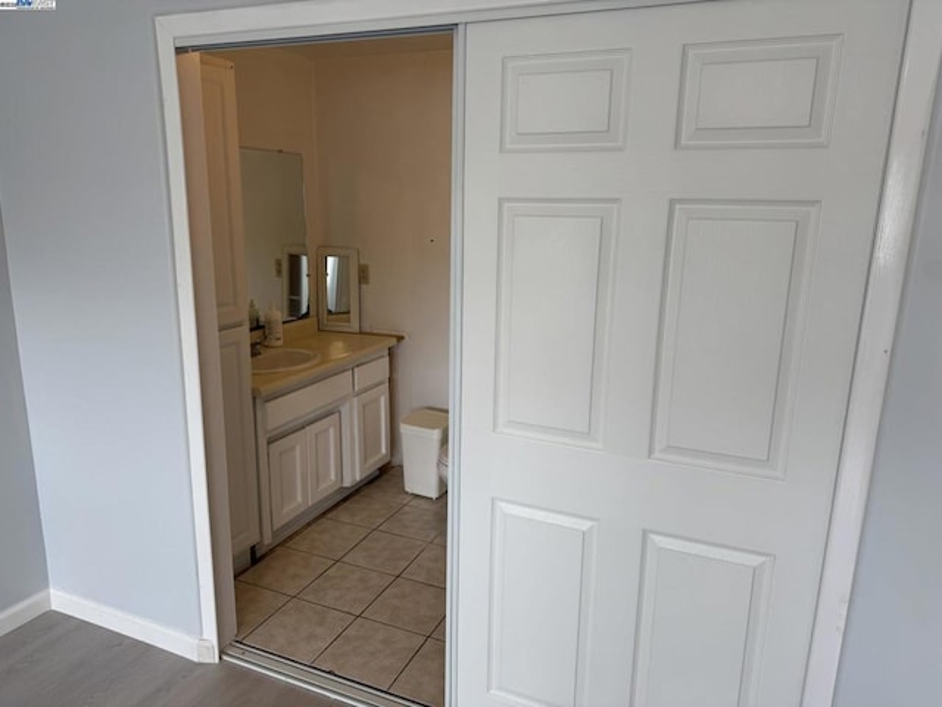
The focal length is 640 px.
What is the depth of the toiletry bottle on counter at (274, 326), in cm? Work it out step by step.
Edge pixels: (273, 306), (274, 346)
Physical span ≈ 21.1 cm
Apparent span = √((274 - 273)² + (346 - 306)²) = 40 px
Depth = focal length × physical span / apparent span = 640 × 21.1 / 40 = 337.6 cm
